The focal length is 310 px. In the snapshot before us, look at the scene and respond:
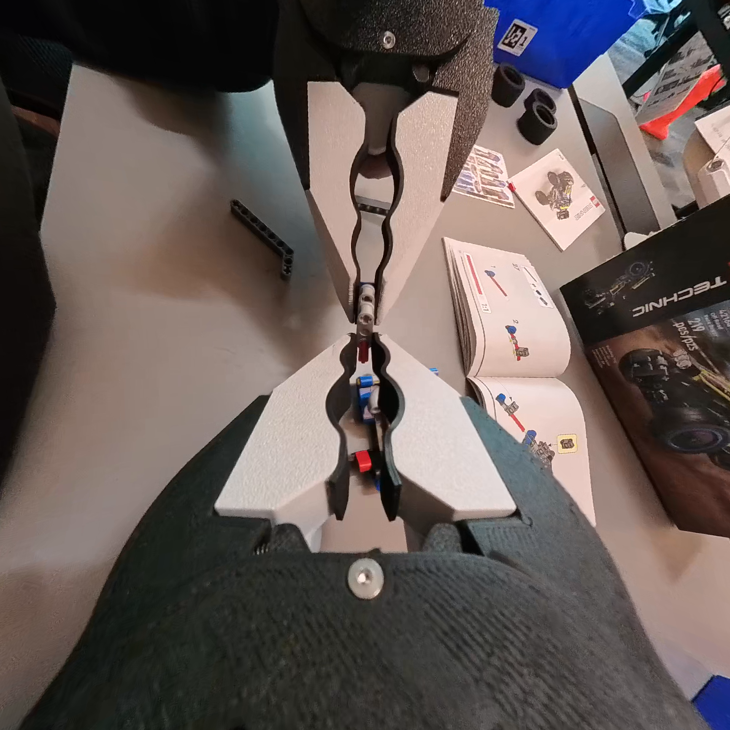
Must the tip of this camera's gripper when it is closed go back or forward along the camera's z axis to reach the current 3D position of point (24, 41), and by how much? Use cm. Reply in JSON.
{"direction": "forward", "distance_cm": 5.3}

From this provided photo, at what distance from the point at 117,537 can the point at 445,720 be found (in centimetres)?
17.9

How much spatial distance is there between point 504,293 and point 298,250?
0.605 feet

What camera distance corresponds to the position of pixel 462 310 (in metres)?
0.263

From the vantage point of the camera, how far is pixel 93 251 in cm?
18.1

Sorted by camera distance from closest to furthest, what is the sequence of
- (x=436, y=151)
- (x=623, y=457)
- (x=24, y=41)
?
(x=436, y=151) < (x=24, y=41) < (x=623, y=457)

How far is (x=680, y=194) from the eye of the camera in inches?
86.83

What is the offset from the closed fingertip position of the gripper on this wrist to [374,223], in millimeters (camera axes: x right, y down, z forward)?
(8, -108, 113)

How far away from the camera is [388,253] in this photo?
5.74 inches

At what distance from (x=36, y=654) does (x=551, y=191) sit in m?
0.558

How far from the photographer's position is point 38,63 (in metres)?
0.209

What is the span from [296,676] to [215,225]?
0.241 metres

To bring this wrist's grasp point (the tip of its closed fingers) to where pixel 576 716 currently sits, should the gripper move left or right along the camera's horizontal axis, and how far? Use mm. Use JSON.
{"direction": "right", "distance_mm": 26}

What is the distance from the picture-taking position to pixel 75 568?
0.468ft

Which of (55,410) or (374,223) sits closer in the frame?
(55,410)

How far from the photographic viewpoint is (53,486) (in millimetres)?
148

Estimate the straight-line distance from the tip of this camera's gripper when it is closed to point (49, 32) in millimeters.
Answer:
285

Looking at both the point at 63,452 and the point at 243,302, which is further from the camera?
the point at 243,302

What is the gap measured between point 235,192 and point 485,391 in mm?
241

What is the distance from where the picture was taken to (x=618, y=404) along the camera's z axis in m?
0.302

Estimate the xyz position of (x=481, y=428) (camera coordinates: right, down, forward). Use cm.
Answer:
(3.2, 1.7, 8.3)

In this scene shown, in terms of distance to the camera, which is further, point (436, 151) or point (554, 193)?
point (554, 193)

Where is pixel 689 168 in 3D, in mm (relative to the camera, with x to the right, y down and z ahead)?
(349, -211, 329)

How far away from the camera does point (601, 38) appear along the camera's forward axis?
405 mm

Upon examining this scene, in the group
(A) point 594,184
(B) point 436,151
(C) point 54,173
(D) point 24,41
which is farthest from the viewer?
(A) point 594,184

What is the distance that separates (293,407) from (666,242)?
324mm

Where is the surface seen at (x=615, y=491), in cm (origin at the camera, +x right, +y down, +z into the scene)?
(22.9, 11.5, 28.0)
